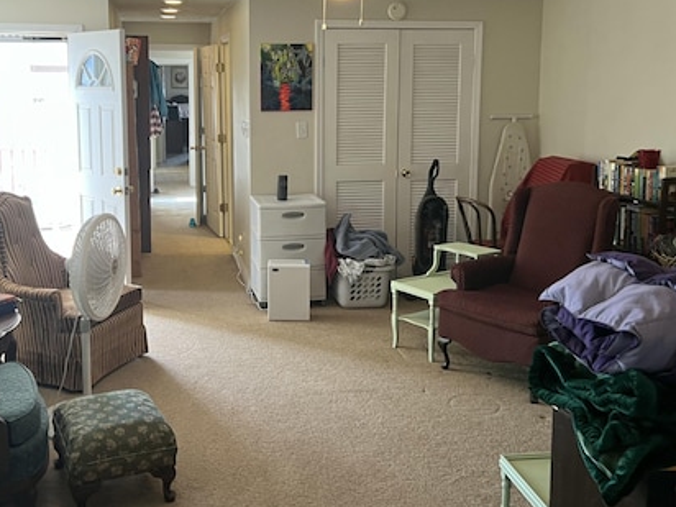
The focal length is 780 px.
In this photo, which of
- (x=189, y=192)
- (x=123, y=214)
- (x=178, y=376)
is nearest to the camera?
(x=178, y=376)

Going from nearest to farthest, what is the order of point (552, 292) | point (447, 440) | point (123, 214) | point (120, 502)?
point (552, 292), point (120, 502), point (447, 440), point (123, 214)

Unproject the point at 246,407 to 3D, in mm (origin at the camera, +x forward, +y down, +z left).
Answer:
(3954, 774, 461)

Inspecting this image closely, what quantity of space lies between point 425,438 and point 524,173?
316cm

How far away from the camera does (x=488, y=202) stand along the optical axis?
6324 millimetres

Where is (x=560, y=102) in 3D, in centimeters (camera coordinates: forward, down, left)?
(598, -114, -166)

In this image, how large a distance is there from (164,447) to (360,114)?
3.48 meters

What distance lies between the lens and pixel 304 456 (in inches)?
136

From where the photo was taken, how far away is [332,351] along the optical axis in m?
4.79

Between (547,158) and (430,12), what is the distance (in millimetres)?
1391

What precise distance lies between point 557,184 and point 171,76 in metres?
11.3

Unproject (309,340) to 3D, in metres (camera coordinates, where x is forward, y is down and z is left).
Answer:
(4.99, 0.55, 0.19)

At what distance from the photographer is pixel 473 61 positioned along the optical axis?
6051mm

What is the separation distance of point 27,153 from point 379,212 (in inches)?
143

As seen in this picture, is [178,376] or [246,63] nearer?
[178,376]

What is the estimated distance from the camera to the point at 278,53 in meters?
5.63

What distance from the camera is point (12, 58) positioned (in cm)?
714

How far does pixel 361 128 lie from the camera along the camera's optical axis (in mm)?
5917

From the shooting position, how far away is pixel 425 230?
600 cm

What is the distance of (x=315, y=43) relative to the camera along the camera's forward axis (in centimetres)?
570

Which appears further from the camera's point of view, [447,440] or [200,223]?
[200,223]

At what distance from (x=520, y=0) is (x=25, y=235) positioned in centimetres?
409

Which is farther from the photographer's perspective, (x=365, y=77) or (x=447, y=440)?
(x=365, y=77)
